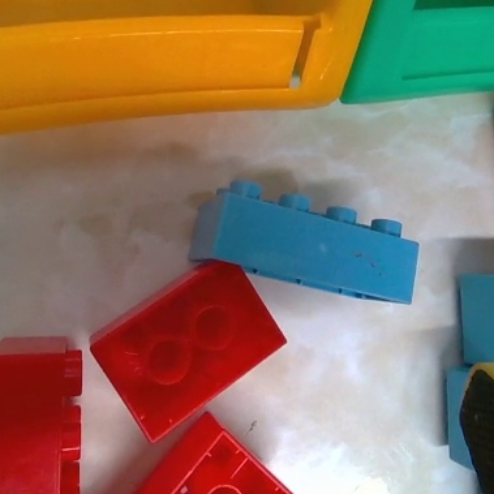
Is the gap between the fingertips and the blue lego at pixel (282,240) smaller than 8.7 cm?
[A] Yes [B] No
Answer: A
